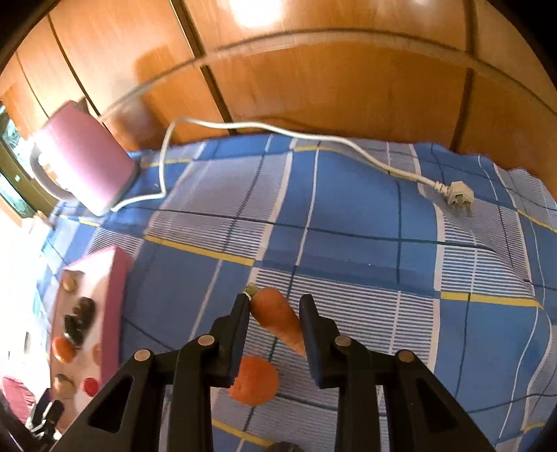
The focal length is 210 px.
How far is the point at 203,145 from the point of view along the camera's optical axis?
342 millimetres

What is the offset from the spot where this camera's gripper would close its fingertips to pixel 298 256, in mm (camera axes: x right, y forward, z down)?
(22, 69, -23)

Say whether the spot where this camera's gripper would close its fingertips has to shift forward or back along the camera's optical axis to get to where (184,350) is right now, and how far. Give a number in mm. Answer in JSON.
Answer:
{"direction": "back", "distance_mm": 61}

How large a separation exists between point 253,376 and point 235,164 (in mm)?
264

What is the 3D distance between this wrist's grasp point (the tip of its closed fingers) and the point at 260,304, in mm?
17

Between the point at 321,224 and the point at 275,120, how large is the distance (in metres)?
0.208

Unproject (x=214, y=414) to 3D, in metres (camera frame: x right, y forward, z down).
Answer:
(-0.050, 0.134, 0.147)

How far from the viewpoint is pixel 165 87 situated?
0.919 feet

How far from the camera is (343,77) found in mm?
213

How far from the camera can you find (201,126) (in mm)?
350

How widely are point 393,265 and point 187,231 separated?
22.8cm

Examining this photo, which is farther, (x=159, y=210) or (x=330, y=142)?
(x=159, y=210)

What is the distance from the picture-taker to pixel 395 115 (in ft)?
0.756

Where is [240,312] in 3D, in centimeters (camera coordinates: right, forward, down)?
(-1.6, 9.7, 3.3)

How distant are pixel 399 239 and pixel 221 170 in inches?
9.75

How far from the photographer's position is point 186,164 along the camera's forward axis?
327 mm

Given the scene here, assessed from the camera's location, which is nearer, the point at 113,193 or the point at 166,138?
the point at 166,138

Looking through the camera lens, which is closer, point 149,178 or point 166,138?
point 166,138

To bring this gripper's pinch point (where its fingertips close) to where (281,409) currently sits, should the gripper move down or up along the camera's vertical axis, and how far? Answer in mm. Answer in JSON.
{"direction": "down", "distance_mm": 94}

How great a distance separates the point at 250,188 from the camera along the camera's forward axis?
0.258m

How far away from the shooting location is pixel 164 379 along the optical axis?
2.46 inches

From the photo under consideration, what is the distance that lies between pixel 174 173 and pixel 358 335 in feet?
1.143

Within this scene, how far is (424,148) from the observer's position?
237 millimetres

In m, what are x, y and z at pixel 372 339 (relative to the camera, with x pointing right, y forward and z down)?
(0.078, 0.145, 0.077)

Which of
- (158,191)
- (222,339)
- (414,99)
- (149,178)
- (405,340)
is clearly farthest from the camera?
(149,178)

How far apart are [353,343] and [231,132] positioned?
38.0 cm

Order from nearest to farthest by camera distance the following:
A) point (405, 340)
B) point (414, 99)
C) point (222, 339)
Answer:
point (222, 339)
point (405, 340)
point (414, 99)
